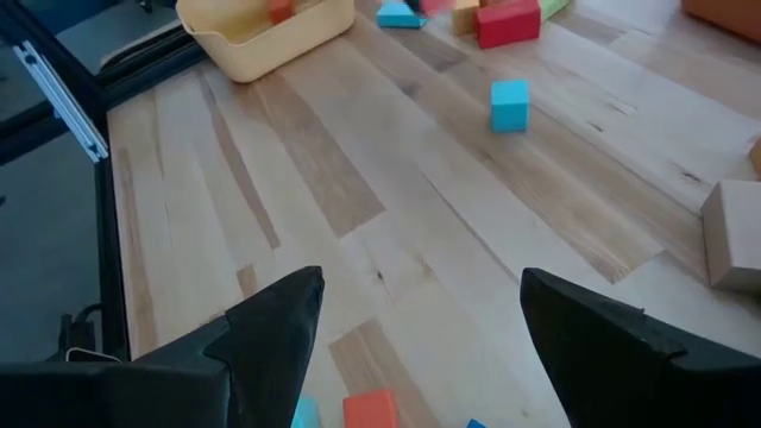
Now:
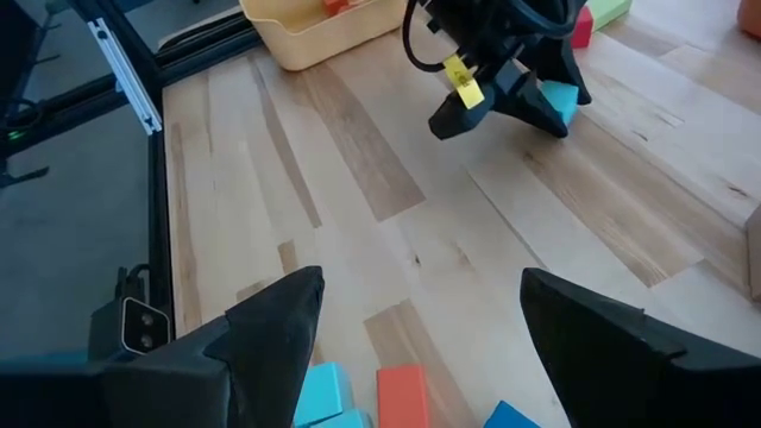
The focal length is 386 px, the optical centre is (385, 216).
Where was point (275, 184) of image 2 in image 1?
[230, 206]
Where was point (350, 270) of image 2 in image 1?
hidden
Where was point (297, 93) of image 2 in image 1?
[249, 106]
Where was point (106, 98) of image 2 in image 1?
[45, 126]
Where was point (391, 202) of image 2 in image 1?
[351, 215]
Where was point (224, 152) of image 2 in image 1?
[175, 175]
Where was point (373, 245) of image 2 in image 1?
[335, 263]
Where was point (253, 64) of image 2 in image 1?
[202, 79]
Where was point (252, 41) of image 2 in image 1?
[198, 54]
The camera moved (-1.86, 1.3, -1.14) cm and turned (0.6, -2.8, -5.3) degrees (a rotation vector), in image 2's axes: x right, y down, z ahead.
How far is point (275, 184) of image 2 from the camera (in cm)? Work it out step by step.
In image 1: (230, 206)
Lens distortion: small
Without the rotation = (230, 206) rotated by (-0.6, 2.8, 5.3) degrees = (253, 197)
Shift in x = 253 - 275 = -22 px
Pixels from centre = 253 - 385 = -132 px
Depth = (focal length * move right - pixels from centre * move ahead) / shift = (386 * (-1.86) - (-132) * (-1.14)) / (-22) = (-717.96 - 150.48) / (-22) = -868.44 / (-22) = 39.5 cm
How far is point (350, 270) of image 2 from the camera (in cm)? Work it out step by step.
In image 1: hidden, so can't triangulate
Depth ≈ 30.8 cm
